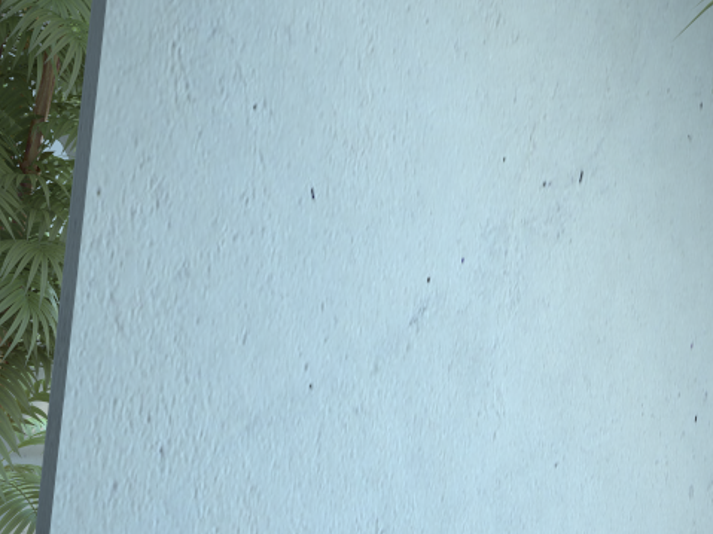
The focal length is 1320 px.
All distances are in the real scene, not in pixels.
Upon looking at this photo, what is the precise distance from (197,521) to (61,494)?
0.17 meters

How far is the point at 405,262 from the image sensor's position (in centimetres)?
162

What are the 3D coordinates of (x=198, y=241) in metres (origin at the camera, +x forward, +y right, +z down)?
(1.43, -0.17, -0.03)

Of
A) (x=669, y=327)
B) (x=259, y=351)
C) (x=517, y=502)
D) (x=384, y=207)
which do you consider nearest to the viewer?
(x=259, y=351)

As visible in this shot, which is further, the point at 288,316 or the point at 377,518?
the point at 377,518

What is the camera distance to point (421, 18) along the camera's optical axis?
160cm

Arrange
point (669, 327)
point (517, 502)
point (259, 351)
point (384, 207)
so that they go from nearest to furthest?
point (259, 351), point (384, 207), point (517, 502), point (669, 327)

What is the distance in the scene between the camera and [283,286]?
1.51 meters

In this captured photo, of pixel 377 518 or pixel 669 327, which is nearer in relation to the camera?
pixel 377 518

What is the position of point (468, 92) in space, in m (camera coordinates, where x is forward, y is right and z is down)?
(1.66, 0.14, -0.22)

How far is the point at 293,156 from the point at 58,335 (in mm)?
341

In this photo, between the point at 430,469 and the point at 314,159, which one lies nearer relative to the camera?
the point at 314,159

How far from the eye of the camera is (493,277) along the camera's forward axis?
67.7 inches

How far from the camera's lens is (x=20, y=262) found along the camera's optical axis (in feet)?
4.31

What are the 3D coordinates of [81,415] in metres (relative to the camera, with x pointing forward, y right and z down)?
(1.35, -0.28, 0.15)

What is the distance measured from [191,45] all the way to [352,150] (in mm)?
249

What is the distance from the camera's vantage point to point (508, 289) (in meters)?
1.74

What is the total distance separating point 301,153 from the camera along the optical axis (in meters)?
1.51

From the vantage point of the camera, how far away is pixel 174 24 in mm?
1387

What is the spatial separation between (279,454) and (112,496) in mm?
218

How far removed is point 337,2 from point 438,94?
7.4 inches

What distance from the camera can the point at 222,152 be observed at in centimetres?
144

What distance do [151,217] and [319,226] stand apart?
0.74ft
